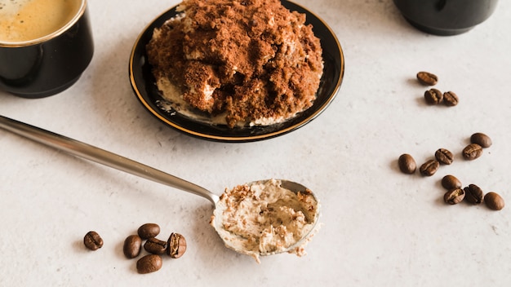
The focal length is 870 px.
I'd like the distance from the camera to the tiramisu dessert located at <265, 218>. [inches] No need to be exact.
17 inches.
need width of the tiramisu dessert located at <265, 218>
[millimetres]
52 millimetres.
